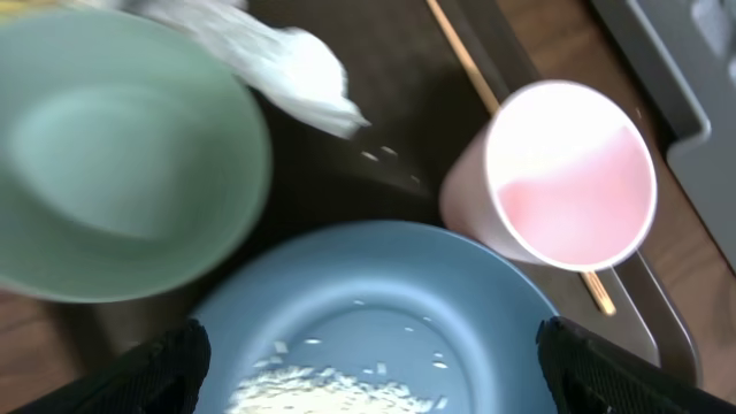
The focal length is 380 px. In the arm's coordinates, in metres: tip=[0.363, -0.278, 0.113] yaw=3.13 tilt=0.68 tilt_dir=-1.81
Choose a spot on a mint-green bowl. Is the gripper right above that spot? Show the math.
Mint-green bowl: pixel (136, 148)
Where the gripper would land: (333, 310)
Gap right in the image ≈ -0.104 m
Gap up in the image ≈ 0.081 m
Image right, in the arm's axes = (cos(yaw), sin(yaw)) = (cos(3.13), sin(3.13)) = (-1.000, 0.012)
Image up, in the arm's axes = (-sin(yaw), cos(yaw)) = (-0.012, -1.000)
Move = gap right × image right + gap up × image up = -0.104 × (-1.000, 0.012) + 0.081 × (-0.012, -1.000) = (0.103, -0.082) m
Goal = tip + move = (0.363, -0.278) + (0.103, -0.082) = (0.466, -0.360) m
Distance to move = √(0.103² + (-0.082)²) = 0.132 m
Lined up (within 0.02 m)? 0.132 ≥ 0.02, so no
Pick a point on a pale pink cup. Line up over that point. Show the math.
Pale pink cup: pixel (547, 196)
Where the gripper would land: (333, 310)
Gap right in the image ≈ 0.114 m
Gap up in the image ≈ 0.062 m
Image right, in the arm's axes = (cos(yaw), sin(yaw)) = (cos(3.13), sin(3.13)) = (-1.000, 0.012)
Image up, in the arm's axes = (-sin(yaw), cos(yaw)) = (-0.012, -1.000)
Move = gap right × image right + gap up × image up = 0.114 × (-1.000, 0.012) + 0.062 × (-0.012, -1.000) = (-0.115, -0.061) m
Goal = tip + move = (0.363, -0.278) + (-0.115, -0.061) = (0.248, -0.339) m
Distance to move = √((-0.115)² + (-0.061)²) = 0.130 m
Lined up already (within 0.02 m)? 0.130 ≥ 0.02, so no
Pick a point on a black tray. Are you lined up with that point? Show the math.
Black tray: pixel (412, 92)
Where the gripper would land: (333, 310)
Gap right in the image ≈ 0.045 m
Gap up in the image ≈ 0.132 m
Image right, in the arm's axes = (cos(yaw), sin(yaw)) = (cos(3.13), sin(3.13)) = (-1.000, 0.012)
Image up, in the arm's axes = (-sin(yaw), cos(yaw)) = (-0.012, -1.000)
Move = gap right × image right + gap up × image up = 0.045 × (-1.000, 0.012) + 0.132 × (-0.012, -1.000) = (-0.047, -0.131) m
Goal = tip + move = (0.363, -0.278) + (-0.047, -0.131) = (0.316, -0.409) m
Distance to move = √((-0.047)² + (-0.131)²) = 0.139 m
Lined up (within 0.02 m)? 0.139 ≥ 0.02, so no
